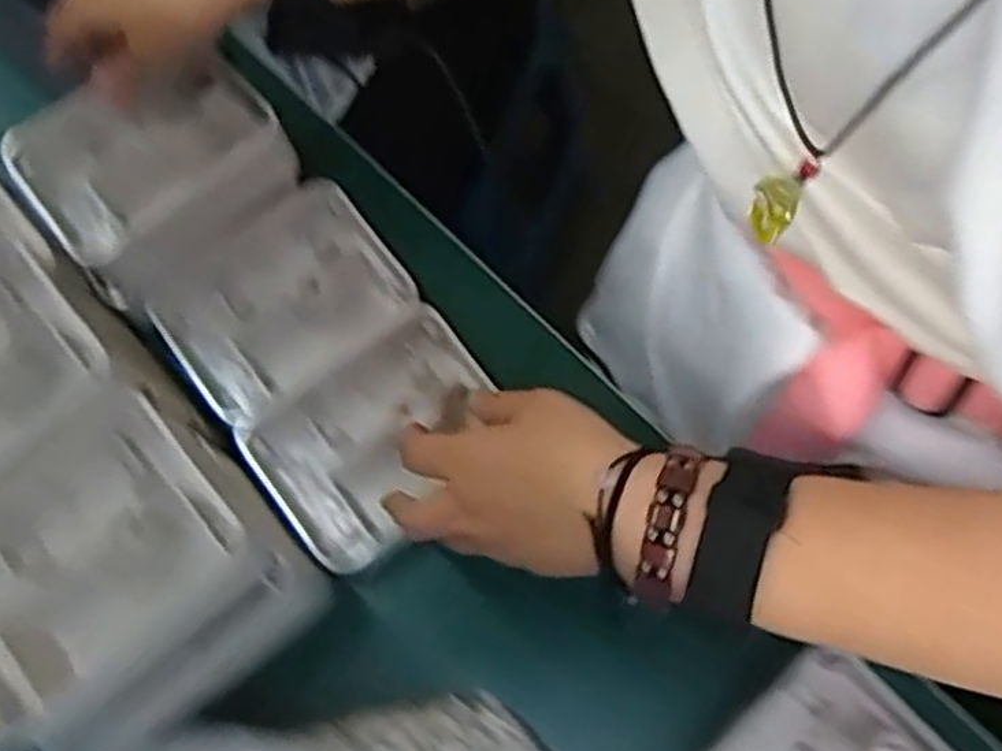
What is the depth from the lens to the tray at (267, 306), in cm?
52.4
